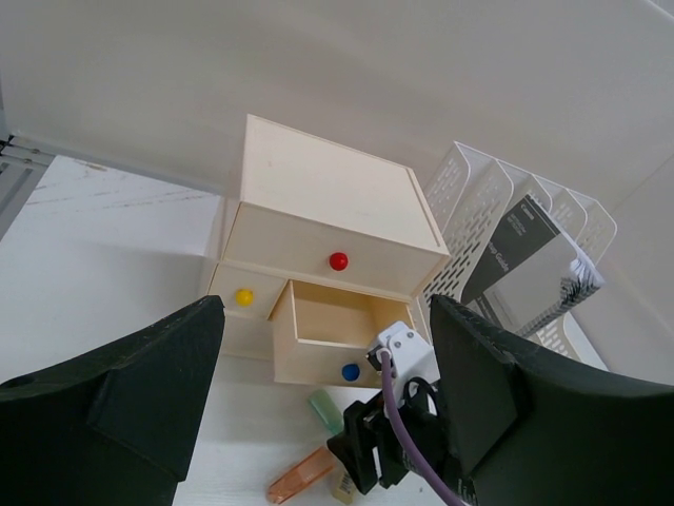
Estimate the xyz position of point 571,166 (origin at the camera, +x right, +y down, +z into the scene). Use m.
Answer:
(0.467, -0.187, 0.826)

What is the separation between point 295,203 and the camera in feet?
1.284

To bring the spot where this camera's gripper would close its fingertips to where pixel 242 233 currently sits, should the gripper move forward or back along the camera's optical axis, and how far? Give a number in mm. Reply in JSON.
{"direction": "forward", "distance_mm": 237}

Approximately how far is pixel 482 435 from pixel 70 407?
8.4cm

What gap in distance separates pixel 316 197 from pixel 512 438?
0.352 metres

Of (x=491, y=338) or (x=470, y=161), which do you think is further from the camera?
(x=470, y=161)

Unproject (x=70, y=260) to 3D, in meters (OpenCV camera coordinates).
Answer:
(-0.345, 0.003, 0.521)

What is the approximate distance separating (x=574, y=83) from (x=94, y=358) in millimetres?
833

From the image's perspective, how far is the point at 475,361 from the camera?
0.101 m

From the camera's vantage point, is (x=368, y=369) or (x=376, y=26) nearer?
(x=368, y=369)

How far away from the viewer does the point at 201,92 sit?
63.7 cm

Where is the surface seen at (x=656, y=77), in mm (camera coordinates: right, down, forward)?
(555, -317, 715)

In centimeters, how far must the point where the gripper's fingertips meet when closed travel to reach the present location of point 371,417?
26.5

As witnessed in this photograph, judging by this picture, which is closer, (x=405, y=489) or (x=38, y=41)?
(x=405, y=489)

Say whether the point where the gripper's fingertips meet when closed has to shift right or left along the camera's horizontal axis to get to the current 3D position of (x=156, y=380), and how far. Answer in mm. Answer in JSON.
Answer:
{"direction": "left", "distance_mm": 37}

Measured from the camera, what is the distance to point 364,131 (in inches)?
28.24

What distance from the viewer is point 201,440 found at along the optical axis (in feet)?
1.436

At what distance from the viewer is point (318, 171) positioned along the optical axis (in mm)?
452

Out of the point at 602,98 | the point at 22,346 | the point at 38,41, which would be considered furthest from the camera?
the point at 602,98

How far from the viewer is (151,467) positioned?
0.092 m

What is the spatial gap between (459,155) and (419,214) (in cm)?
18.1

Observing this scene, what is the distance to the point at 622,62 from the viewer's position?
2.262ft

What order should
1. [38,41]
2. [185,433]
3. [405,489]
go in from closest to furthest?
[185,433] < [405,489] < [38,41]

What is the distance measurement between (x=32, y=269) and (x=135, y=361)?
52.1 cm

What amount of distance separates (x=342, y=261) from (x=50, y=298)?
34.9 centimetres

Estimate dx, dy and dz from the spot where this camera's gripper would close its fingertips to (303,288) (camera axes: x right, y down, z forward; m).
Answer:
(-0.040, 0.021, 0.377)

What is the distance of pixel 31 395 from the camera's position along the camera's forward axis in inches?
2.44
